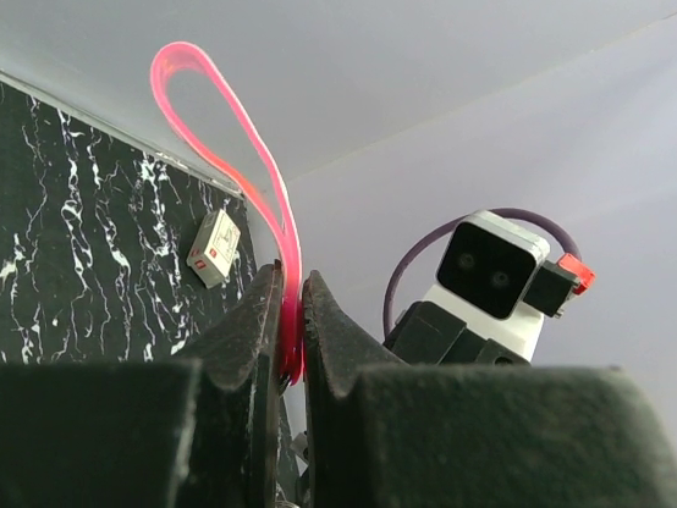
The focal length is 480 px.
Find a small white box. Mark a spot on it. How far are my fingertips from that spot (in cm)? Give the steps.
Where the fingertips would meet: at (292, 278), depth ≈ 14.9 cm
Small white box: at (213, 252), depth ≈ 67.6 cm
Forward = object depth - fingertip depth = 67.6 - 14.9 = 52.7 cm
Right of the fingertips ≈ -11.7 cm
Down from the fingertips ≈ 2.9 cm
Distance = √(forward² + right² + down²) = √(52.7² + (-11.7)² + 2.9²) = 54.1 cm
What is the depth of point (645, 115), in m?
0.69
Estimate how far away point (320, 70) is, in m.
0.67
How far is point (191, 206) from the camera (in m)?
0.73
